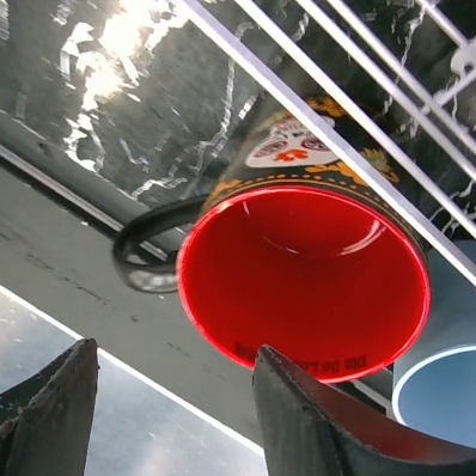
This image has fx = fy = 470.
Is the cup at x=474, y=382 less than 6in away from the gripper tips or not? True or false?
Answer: False
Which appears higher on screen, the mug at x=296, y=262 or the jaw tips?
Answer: The mug at x=296, y=262
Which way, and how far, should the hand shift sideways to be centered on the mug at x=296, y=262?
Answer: 3.0in to the right
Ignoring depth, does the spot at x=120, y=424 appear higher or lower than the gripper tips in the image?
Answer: Lower
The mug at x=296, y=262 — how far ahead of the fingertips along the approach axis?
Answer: Around 4.7in
